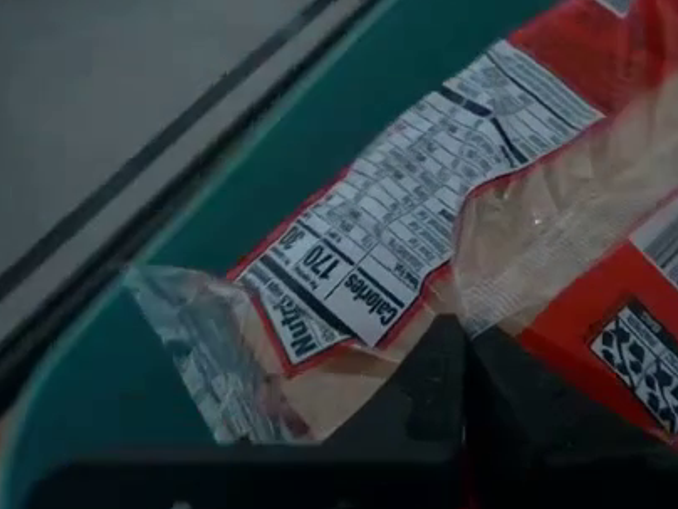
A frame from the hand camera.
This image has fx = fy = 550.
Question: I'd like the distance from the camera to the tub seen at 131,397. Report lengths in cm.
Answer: 18.1 centimeters.

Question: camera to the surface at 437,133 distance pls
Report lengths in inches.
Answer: 5.2 inches.

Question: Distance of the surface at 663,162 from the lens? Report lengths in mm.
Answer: 113 millimeters.

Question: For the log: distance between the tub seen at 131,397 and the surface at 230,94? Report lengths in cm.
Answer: 163.8 centimeters.

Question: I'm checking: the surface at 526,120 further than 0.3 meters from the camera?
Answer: No.

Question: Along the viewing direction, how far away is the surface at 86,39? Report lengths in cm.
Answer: 200.2 centimeters.

